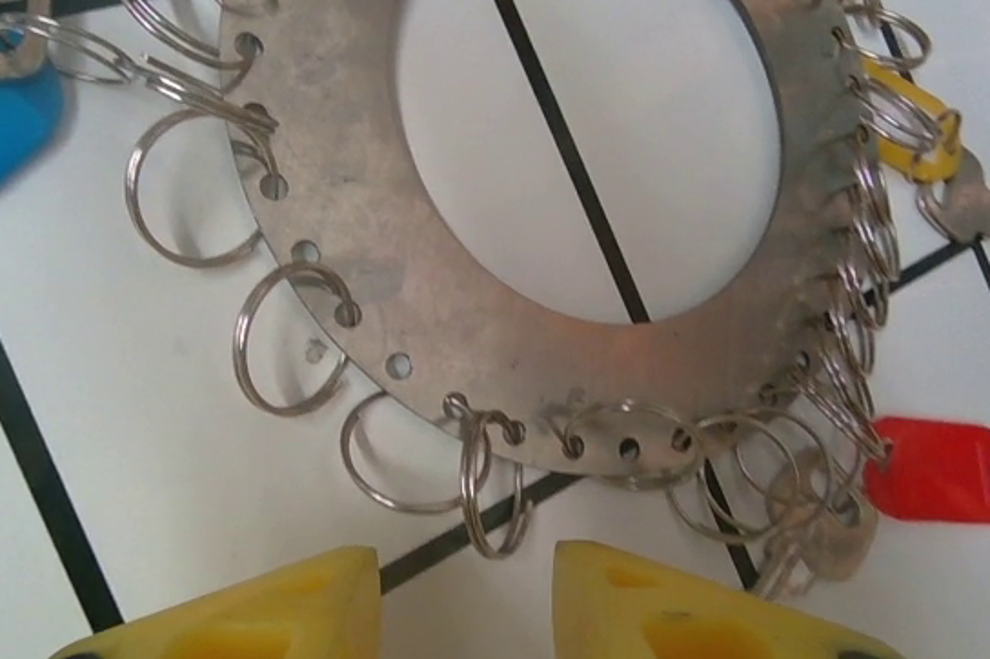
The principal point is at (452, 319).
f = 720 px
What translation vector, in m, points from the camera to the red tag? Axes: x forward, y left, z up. (0.152, -0.107, -0.033)
